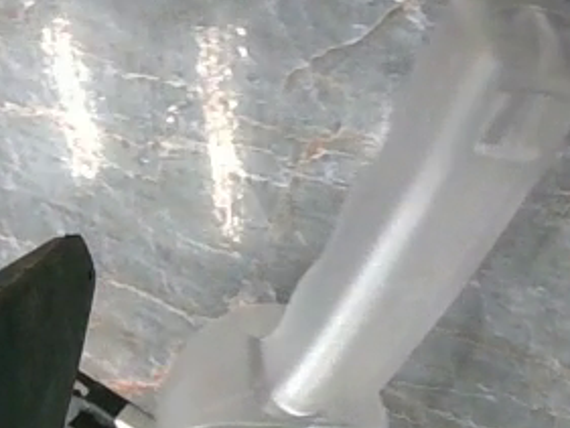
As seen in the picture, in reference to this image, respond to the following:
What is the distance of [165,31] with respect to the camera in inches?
8.48

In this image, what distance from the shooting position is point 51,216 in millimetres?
317

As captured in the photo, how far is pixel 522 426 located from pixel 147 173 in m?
0.127

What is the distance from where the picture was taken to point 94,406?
1.346ft

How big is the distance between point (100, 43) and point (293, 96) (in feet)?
0.207

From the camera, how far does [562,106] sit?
15.0 cm

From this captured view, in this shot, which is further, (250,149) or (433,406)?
(433,406)

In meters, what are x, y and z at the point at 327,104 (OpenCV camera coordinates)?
(0.010, -0.025, 0.198)

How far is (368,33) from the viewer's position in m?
0.177

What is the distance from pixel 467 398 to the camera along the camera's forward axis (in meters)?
0.236

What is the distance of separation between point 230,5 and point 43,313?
3.68 inches

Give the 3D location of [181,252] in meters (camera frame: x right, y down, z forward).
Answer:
(-0.032, 0.012, 0.277)

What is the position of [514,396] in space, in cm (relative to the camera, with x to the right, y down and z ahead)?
(5.9, 4.7, 22.3)

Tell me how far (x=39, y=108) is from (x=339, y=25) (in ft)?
0.423

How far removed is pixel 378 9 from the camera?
17.2 cm

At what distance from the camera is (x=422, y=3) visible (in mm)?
165

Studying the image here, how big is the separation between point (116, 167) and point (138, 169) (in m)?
0.010

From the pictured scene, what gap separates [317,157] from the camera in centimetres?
21.1
